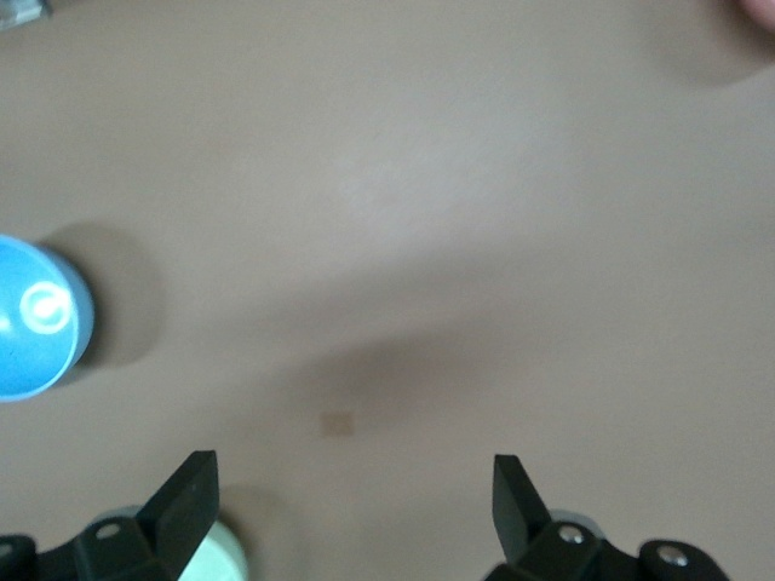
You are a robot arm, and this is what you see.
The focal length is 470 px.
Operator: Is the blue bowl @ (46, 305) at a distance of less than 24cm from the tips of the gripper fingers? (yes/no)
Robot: no
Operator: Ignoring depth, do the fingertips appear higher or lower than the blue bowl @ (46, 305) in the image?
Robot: lower
